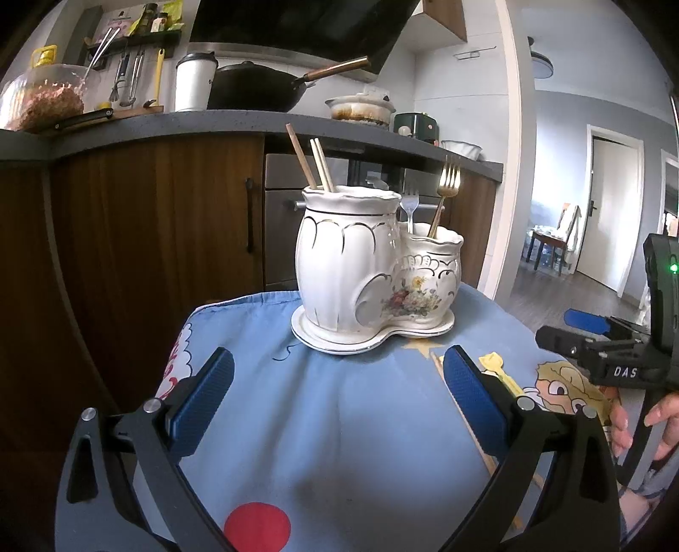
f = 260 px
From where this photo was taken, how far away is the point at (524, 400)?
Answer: 61 mm.
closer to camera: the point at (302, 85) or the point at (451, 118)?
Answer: The point at (302, 85).
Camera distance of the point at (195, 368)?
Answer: 193 mm.
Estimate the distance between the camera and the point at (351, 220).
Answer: 191 mm.
